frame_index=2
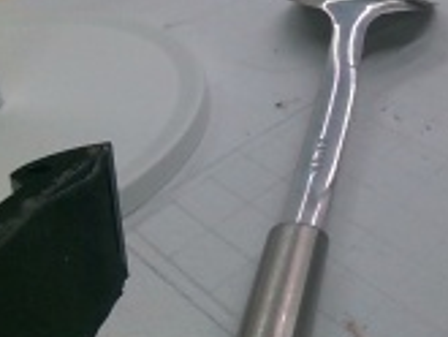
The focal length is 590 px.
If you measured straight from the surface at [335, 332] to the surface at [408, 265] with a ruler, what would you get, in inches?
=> That's roughly 1.5 inches.
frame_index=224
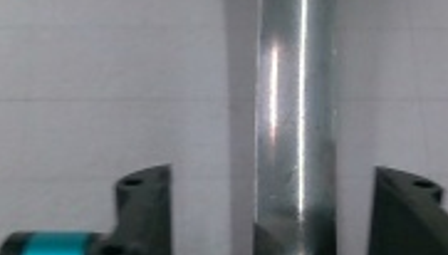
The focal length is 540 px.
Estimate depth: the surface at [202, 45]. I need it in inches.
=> Approximately 5.3 inches.
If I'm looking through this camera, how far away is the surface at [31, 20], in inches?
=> Maybe 5.2 inches.
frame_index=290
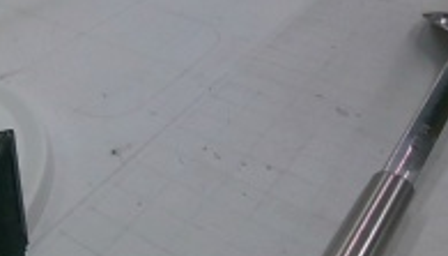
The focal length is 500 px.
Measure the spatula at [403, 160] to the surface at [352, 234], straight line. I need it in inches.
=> It comes to 2.7 inches.
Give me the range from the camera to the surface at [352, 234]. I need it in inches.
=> 9.3 inches.
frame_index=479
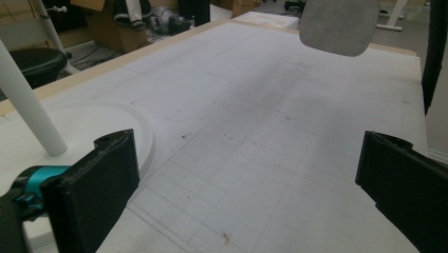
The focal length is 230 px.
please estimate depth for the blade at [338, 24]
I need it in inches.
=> About 11.4 inches.
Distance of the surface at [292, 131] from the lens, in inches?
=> The surface at [292, 131] sits about 11.7 inches away.
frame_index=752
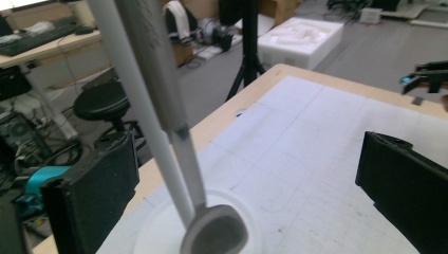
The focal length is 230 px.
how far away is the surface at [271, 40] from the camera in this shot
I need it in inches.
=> That's 84.7 inches.
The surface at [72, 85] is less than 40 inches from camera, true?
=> No
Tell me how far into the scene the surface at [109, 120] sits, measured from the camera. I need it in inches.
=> Depth: 46.8 inches.
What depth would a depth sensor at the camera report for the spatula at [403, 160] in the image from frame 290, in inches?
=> Depth: 11.1 inches.
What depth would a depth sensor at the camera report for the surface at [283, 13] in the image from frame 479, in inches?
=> That's 132.5 inches.
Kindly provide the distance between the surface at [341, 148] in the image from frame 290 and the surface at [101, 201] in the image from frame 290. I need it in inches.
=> Looks like 5.5 inches.
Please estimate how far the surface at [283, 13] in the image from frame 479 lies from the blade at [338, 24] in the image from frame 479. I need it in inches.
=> approx 138.5 inches
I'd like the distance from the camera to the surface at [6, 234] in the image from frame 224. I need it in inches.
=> Looks like 4.5 inches.
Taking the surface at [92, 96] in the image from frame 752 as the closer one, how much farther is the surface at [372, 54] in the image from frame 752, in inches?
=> Around 42.5 inches, I think.
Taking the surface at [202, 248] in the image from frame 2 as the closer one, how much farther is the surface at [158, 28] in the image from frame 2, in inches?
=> Looks like 5.0 inches.
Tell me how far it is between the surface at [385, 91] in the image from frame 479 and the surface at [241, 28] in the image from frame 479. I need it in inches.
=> My estimate is 16.9 inches.
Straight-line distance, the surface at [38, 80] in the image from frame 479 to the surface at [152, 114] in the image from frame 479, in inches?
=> About 35.9 inches.
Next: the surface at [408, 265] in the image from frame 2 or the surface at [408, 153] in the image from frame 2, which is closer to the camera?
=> the surface at [408, 265] in the image from frame 2
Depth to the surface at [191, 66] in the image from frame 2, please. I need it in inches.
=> I'd estimate 12.3 inches.
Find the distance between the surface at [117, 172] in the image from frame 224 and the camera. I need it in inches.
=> Somewhere near 4.7 inches.
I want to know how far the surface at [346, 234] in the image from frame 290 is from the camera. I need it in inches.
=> Looks like 9.3 inches.
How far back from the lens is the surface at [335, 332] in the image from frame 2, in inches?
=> Somewhere near 7.3 inches.
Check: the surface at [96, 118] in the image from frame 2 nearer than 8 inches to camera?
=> No
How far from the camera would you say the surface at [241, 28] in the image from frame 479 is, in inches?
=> About 26.3 inches from the camera.
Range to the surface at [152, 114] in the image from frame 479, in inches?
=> 12.8 inches from the camera.
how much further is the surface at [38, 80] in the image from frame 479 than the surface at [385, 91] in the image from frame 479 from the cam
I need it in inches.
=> The surface at [38, 80] in the image from frame 479 is farther by 21.8 inches.
